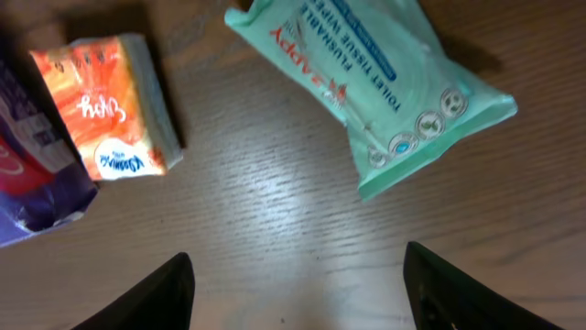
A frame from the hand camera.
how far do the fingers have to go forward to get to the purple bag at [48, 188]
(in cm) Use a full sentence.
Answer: Along where the gripper points, the separation between its tips and the purple bag is 8.1cm.
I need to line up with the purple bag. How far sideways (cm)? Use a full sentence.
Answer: Compared with the fingertips, the purple bag sits off to the side by 14.5cm left.
